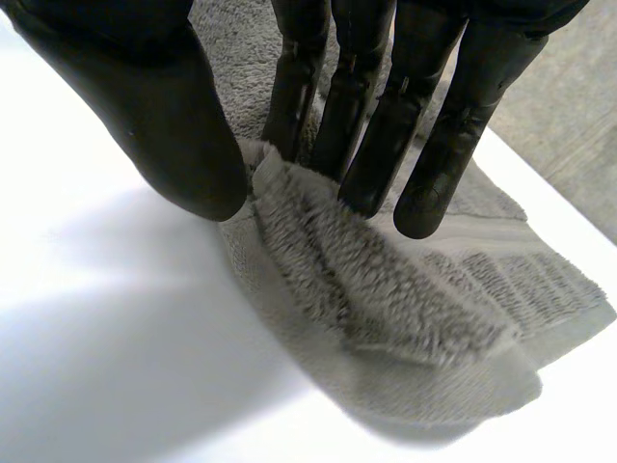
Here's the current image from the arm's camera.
### How far does the spot at pixel x=554, y=115 lie from the point of view of this shot?
[A] 62.5 cm
[B] 126.4 cm
[C] 255.4 cm
[D] 31.0 cm
A

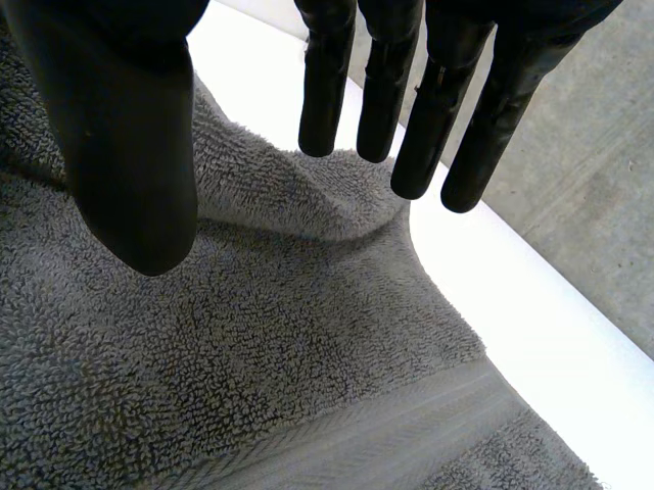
### How far does the spot at pixel x=628, y=278 lie from the point of view of this shot?
[A] 48.2 cm
[B] 84.7 cm
A

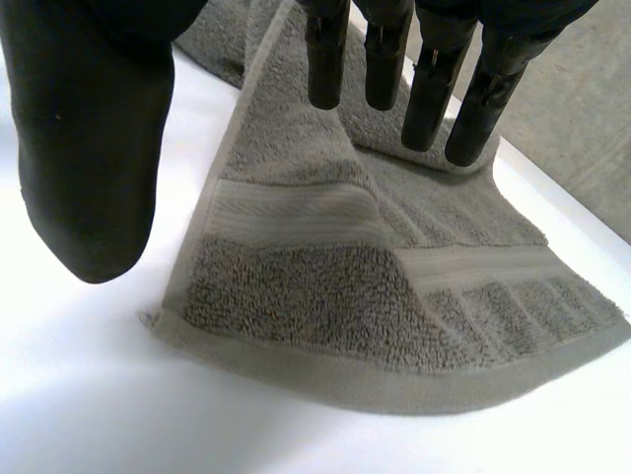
### How far does the spot at pixel x=611, y=193 lie from the point of view of this shot?
[A] 557.3 cm
[B] 129.1 cm
[C] 62.1 cm
[D] 268.2 cm
C

